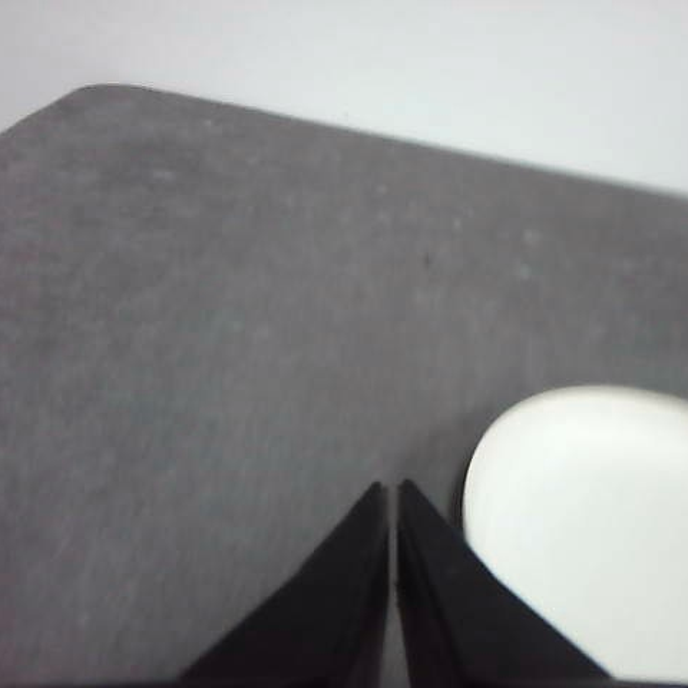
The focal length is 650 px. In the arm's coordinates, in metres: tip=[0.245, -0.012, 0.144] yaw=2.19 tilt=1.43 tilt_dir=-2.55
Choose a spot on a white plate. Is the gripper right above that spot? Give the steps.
White plate: pixel (654, 539)
Where the gripper would land: below the picture
Error right in the picture ≈ 0.142 m
Error up in the picture ≈ 0.126 m
Picture right, in the arm's axes = (cos(yaw), sin(yaw)) = (cos(2.19), sin(2.19)) = (-0.580, 0.814)
Picture up, in the arm's axes = (-sin(yaw), cos(yaw)) = (-0.814, -0.580)
Move = error right × picture right + error up × picture up = 0.142 × (-0.580, 0.814) + 0.126 × (-0.814, -0.580) = (-0.185, 0.043) m
Goal = tip + move = (0.245, -0.012) + (-0.185, 0.043) = (0.060, 0.031) m
Length of the move = √((-0.185)² + 0.043²) = 0.190 m
Lined up (within 0.02 m)? 0.190 ≥ 0.02, so no
